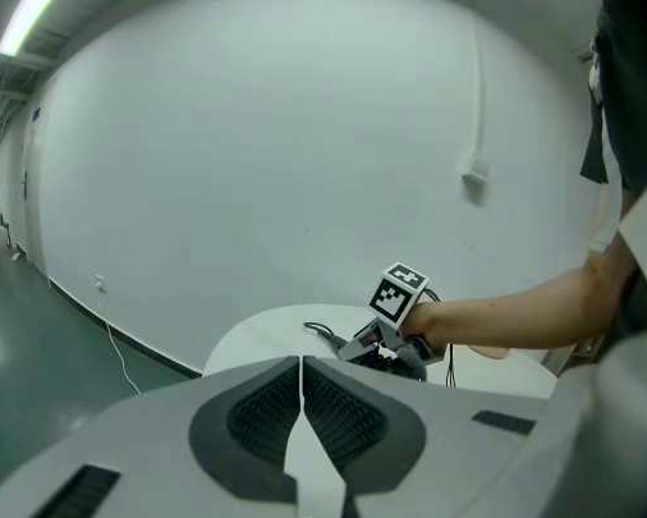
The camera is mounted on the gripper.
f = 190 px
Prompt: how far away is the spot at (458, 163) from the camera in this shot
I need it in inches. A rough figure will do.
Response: 23 inches

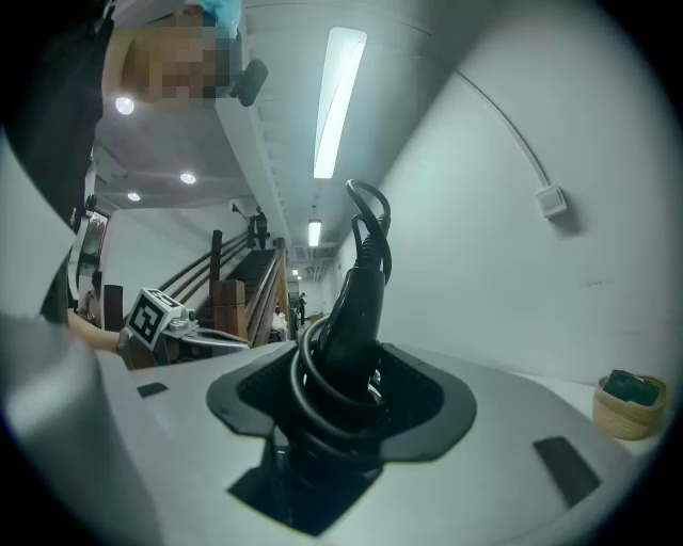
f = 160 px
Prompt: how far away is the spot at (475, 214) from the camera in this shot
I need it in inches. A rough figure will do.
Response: 24 inches

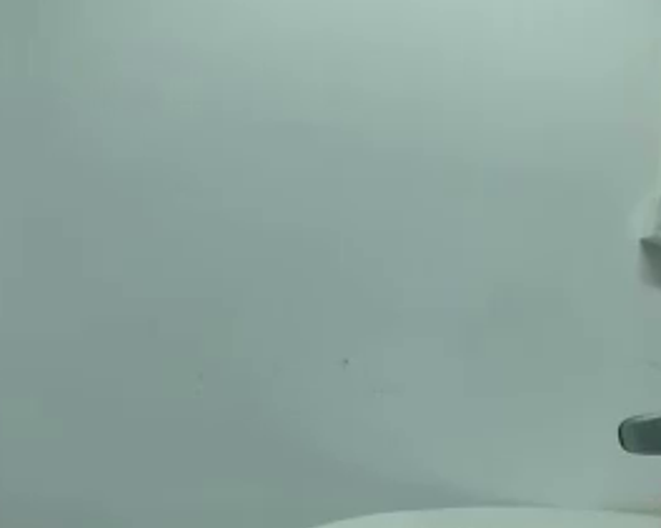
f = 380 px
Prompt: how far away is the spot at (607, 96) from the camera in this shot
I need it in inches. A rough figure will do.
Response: 23 inches

